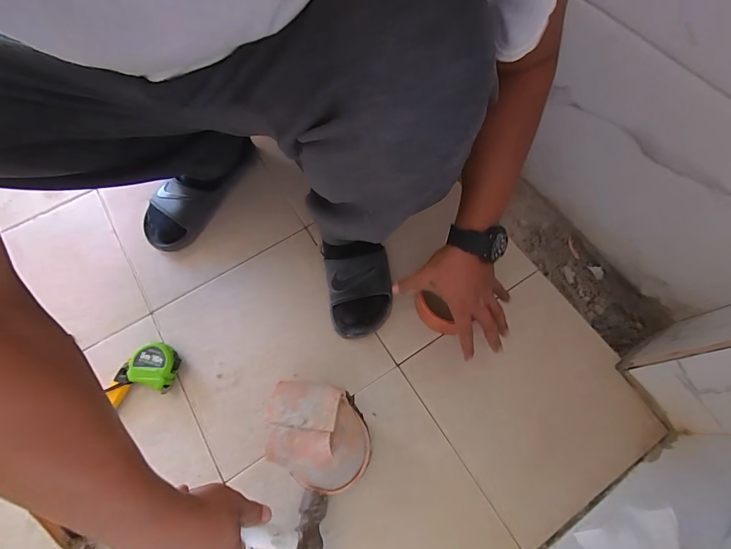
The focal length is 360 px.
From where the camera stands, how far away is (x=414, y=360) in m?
0.572

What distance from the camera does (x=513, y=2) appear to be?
0.234m

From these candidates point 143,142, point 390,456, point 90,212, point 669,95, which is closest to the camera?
point 669,95

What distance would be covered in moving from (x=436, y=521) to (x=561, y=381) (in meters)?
0.271

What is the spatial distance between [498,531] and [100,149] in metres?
0.716

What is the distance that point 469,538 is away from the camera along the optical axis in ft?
1.571

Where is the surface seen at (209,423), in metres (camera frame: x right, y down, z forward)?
(-0.235, 0.224, 0.539)

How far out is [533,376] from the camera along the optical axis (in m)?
0.554

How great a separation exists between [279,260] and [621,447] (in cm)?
59.7

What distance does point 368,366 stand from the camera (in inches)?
22.26

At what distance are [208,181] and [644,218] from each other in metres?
0.684

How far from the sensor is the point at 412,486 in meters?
0.505

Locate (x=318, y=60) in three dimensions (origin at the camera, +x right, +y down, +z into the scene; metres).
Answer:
(-0.028, -0.129, 0.216)

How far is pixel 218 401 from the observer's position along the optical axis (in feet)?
1.798

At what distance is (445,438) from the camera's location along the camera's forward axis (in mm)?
526

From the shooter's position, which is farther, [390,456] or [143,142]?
[390,456]

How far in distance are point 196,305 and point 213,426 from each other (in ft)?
0.656

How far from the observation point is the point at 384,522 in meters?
0.487

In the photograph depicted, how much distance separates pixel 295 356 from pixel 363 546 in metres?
0.271

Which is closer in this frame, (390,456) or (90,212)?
(390,456)

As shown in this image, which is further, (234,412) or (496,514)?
(234,412)

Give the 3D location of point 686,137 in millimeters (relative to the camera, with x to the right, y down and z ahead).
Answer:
(366, -156, 407)

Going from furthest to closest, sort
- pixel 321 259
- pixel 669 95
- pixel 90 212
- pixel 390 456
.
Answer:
pixel 90 212 → pixel 321 259 → pixel 390 456 → pixel 669 95
